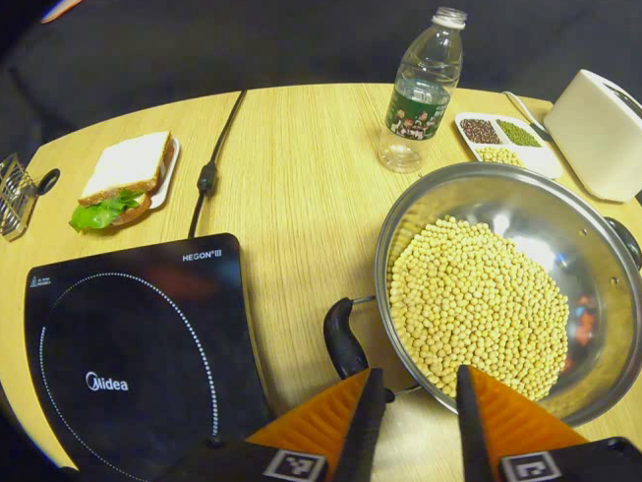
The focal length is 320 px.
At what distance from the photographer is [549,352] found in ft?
0.680

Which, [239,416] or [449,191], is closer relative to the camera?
[239,416]

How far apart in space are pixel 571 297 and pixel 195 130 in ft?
1.744

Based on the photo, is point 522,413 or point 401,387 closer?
point 522,413

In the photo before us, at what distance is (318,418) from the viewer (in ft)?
0.315

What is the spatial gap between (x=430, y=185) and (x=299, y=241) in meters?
0.135

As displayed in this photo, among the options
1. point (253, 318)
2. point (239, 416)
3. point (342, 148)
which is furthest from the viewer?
point (342, 148)

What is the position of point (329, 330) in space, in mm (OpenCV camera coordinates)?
(3, 60, 182)

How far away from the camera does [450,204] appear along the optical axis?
0.899 feet

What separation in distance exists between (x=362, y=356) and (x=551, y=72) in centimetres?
71.8

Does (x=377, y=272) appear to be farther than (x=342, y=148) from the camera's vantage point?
No

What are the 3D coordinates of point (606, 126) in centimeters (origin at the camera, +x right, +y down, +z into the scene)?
(37.4, -19.0, 27.1)

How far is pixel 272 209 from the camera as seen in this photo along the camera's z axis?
0.327 m

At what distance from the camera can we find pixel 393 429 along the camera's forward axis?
0.649ft

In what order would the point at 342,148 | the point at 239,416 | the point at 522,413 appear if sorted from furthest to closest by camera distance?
1. the point at 342,148
2. the point at 239,416
3. the point at 522,413

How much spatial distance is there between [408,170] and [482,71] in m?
0.415

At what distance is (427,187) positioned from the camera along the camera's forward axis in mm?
242

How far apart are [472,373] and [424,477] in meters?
0.151

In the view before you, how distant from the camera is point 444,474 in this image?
0.169 m

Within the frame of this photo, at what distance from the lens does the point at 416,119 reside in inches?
11.32

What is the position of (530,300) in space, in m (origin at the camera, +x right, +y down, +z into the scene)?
(0.191, 0.065, 0.240)

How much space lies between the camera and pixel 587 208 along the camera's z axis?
223 millimetres

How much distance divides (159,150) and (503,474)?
0.416m
